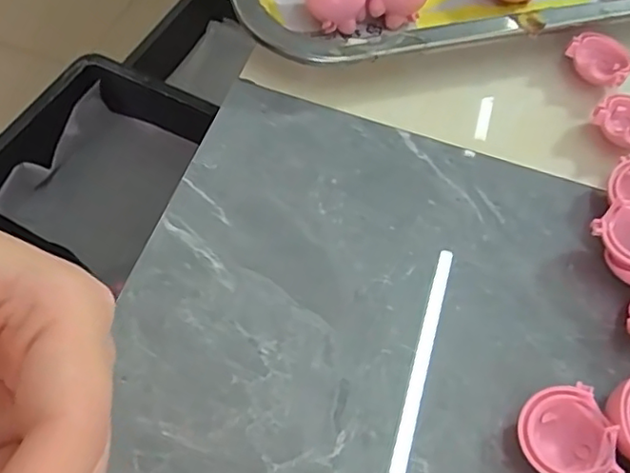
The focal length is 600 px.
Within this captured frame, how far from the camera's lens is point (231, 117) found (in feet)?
0.840

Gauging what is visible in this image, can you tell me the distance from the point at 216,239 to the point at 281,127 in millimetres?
62

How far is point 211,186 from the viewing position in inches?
9.28

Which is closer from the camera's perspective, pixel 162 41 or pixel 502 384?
pixel 502 384

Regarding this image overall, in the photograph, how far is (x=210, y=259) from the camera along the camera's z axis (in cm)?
22.1

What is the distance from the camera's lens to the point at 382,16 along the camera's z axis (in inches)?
11.16

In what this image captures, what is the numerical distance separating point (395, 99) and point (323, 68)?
0.127 ft

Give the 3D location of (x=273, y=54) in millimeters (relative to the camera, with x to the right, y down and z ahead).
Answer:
(-18, -78, 255)

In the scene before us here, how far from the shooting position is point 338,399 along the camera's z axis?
19.9 cm

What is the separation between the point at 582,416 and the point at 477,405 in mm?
33

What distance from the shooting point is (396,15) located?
282 millimetres

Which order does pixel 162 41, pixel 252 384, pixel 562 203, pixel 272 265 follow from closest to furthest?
pixel 252 384 < pixel 272 265 < pixel 562 203 < pixel 162 41

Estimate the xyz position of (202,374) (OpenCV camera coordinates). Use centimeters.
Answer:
(-3.7, 4.6, 19.9)

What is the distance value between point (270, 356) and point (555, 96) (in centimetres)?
18.3

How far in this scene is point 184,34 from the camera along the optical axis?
1325 mm

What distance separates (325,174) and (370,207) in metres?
0.023

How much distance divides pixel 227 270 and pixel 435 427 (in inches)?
3.56

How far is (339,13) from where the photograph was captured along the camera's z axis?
274 millimetres

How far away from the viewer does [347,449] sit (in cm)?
19.1

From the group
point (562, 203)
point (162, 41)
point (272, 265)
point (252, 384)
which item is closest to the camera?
point (252, 384)

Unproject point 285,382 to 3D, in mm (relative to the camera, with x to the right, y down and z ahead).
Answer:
(-10, 49, 200)

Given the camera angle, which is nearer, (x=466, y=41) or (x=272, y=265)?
(x=272, y=265)
